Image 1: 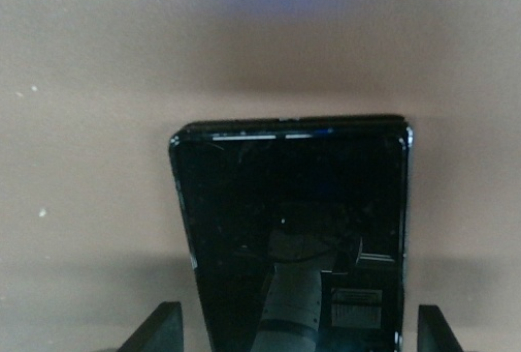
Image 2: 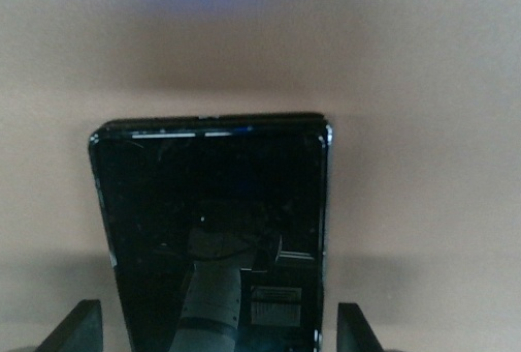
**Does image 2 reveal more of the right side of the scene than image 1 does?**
yes

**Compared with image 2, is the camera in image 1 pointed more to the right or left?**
left

